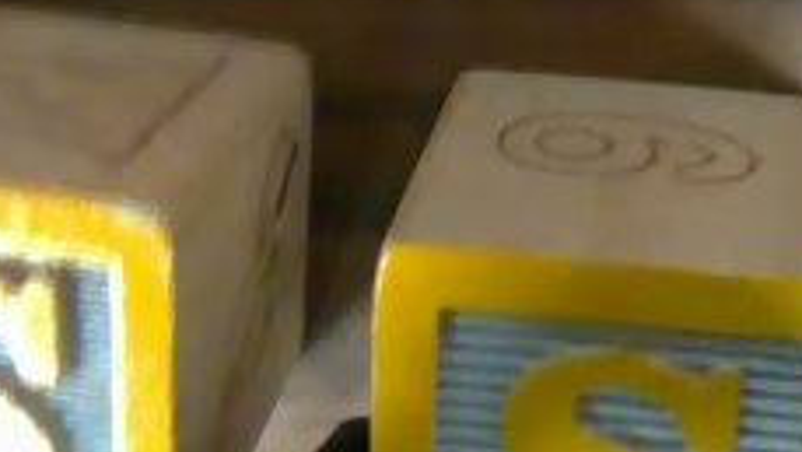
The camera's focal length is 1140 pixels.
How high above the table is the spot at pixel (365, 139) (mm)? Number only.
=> 0
